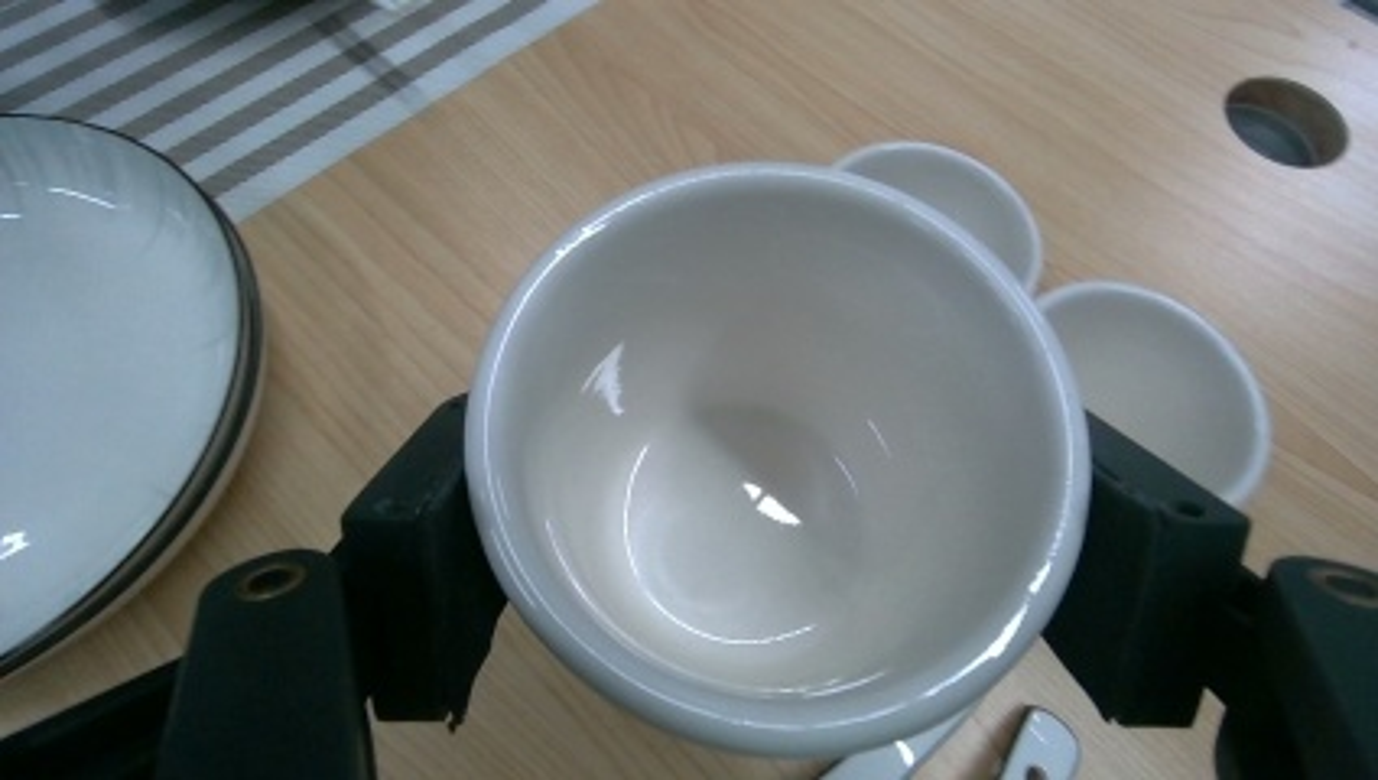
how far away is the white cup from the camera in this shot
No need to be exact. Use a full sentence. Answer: As far as I can tell, the white cup is 4 inches from the camera.
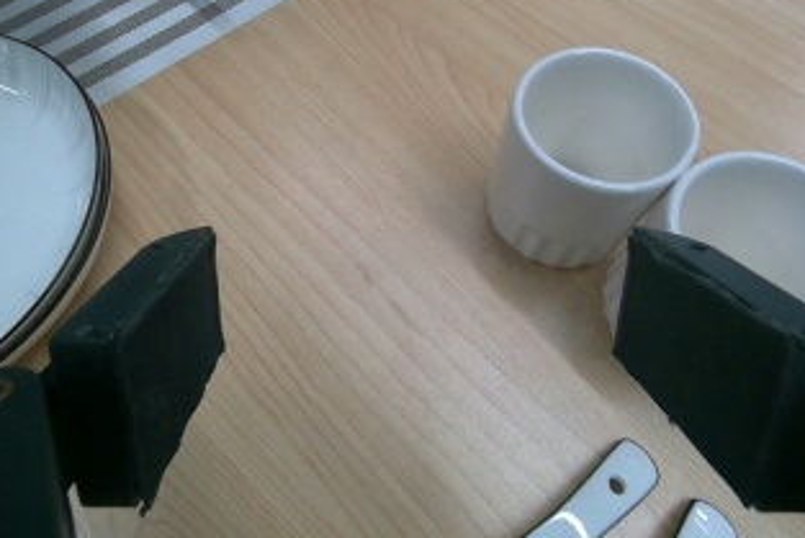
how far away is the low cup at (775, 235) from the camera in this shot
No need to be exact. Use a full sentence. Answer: As far as I can tell, the low cup at (775, 235) is 7 inches from the camera.
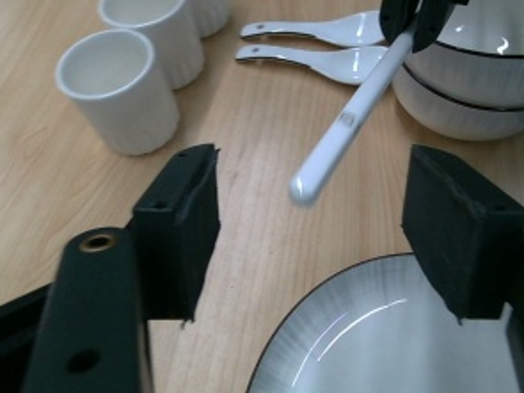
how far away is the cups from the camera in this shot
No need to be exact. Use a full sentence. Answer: As far as I can tell, the cups are 9 inches from the camera.
